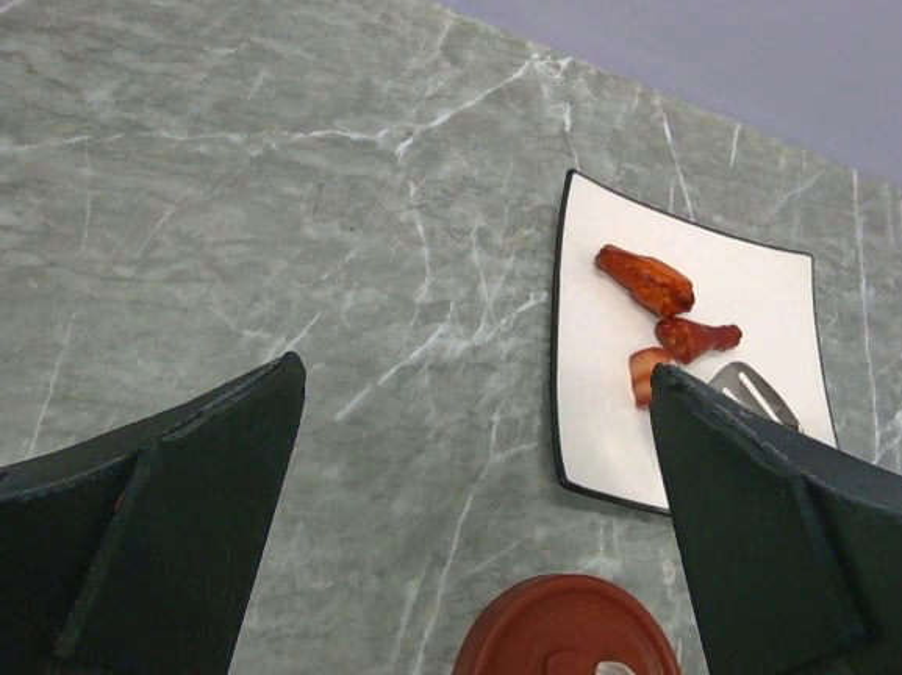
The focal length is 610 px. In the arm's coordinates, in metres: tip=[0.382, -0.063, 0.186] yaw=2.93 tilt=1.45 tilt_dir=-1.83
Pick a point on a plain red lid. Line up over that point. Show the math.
Plain red lid: pixel (557, 624)
Where the gripper would land: (339, 517)
Gap right in the picture ≈ 0.104 m
Gap up in the picture ≈ -0.040 m
Picture right, in the arm's axes = (cos(yaw), sin(yaw)) = (cos(2.93), sin(2.93)) = (-0.978, 0.210)
Picture up, in the arm's axes = (-sin(yaw), cos(yaw)) = (-0.210, -0.978)
Move = gap right × picture right + gap up × picture up = 0.104 × (-0.978, 0.210) + (-0.040) × (-0.210, -0.978) = (-0.093, 0.061) m
New position = tip + move = (0.382, -0.063) + (-0.093, 0.061) = (0.289, -0.002) m
Distance to move = √((-0.093)² + 0.061²) = 0.111 m
Lined up before moving (within 0.02 m)? 0.111 ≥ 0.02, so no
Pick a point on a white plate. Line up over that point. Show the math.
White plate: pixel (752, 285)
Where the gripper would land: (339, 517)
Gap right in the picture ≈ 0.265 m
Gap up in the picture ≈ 0.185 m
Picture right, in the arm's axes = (cos(yaw), sin(yaw)) = (cos(2.93), sin(2.93)) = (-0.978, 0.210)
Picture up, in the arm's axes = (-sin(yaw), cos(yaw)) = (-0.210, -0.978)
Move = gap right × picture right + gap up × picture up = 0.265 × (-0.978, 0.210) + 0.185 × (-0.210, -0.978) = (-0.298, -0.125) m
New position = tip + move = (0.382, -0.063) + (-0.298, -0.125) = (0.084, -0.188) m
Distance to move = √((-0.298)² + (-0.125)²) = 0.323 m
Lined up before moving (within 0.02 m)? 0.323 ≥ 0.02, so no
